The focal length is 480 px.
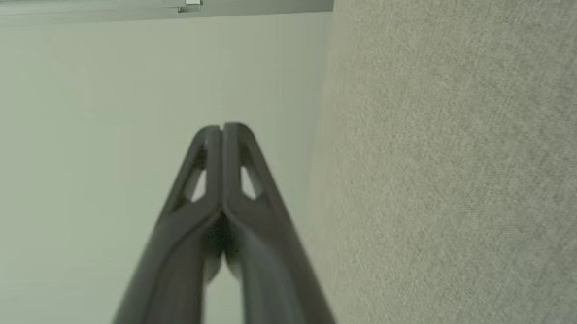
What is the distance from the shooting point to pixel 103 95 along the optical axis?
2.559 ft

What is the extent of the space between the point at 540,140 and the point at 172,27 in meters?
0.64

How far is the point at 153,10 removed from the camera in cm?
69.7

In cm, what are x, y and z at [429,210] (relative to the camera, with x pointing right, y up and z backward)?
(7.0, -2.3, -26.0)

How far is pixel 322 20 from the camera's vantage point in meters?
0.77

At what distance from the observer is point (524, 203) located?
0.20m

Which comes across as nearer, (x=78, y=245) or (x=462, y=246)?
(x=462, y=246)

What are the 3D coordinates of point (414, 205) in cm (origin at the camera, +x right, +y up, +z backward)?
(6.6, -2.2, -27.6)

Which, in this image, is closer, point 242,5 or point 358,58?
point 358,58

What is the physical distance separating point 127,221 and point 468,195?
86.8 centimetres

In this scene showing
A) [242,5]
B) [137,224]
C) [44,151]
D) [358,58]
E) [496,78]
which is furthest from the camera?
[137,224]

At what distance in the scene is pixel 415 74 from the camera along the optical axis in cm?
26.2

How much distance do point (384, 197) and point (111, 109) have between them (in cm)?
61.9

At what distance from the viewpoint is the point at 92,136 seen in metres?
0.83

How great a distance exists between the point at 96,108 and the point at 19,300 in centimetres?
60.3

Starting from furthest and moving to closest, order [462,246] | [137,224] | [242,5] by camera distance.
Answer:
[137,224]
[242,5]
[462,246]

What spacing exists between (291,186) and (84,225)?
1.428ft

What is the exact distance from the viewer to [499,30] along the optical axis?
0.20 meters

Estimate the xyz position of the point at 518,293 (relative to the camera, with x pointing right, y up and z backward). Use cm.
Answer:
(8.6, -4.9, -20.5)

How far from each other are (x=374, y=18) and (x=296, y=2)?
1.500 ft

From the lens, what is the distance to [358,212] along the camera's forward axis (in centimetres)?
35.8

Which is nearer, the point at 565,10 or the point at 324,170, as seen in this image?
the point at 565,10

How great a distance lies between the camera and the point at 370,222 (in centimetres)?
33.6
